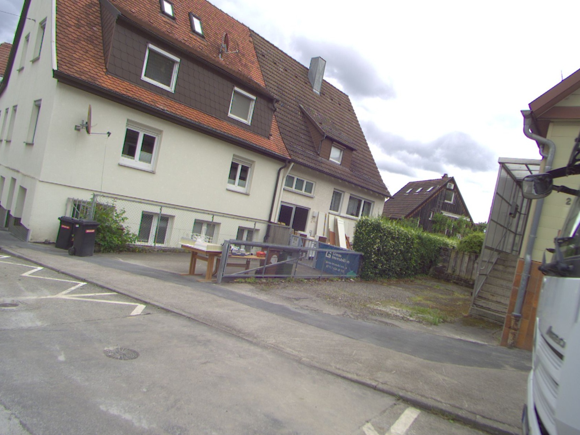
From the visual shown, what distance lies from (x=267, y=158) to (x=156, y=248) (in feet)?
22.7

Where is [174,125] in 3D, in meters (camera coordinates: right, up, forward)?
(-4.14, 3.19, 13.33)

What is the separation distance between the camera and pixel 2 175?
15.6 m

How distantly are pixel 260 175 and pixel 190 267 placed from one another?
821 cm

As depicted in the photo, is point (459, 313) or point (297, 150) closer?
point (459, 313)

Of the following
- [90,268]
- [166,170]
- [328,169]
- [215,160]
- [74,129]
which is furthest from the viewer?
[328,169]

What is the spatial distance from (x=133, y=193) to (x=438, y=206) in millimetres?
31534

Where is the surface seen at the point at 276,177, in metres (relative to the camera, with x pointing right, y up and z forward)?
(-0.61, 1.81, 17.00)

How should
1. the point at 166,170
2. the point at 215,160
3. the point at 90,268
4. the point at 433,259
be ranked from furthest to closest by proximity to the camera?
1. the point at 433,259
2. the point at 215,160
3. the point at 166,170
4. the point at 90,268

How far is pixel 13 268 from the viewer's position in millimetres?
7509

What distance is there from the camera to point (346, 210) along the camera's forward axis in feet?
69.6

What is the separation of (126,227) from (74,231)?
67.1 inches

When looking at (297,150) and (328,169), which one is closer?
(297,150)

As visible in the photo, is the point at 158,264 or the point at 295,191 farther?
the point at 295,191

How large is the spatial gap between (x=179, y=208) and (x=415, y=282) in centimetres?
960

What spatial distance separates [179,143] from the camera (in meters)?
13.6

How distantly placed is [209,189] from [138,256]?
4.86 metres

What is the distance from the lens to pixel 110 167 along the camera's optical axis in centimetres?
1213

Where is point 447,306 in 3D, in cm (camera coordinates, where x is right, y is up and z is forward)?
(452, -245, 987)

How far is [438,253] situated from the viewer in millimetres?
16753

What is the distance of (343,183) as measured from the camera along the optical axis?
67.5 feet

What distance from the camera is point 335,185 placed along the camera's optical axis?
2018cm

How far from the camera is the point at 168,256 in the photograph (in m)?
11.0
